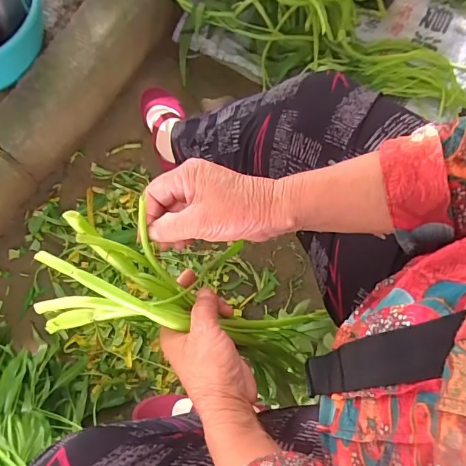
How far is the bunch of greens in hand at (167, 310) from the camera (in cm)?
38.5
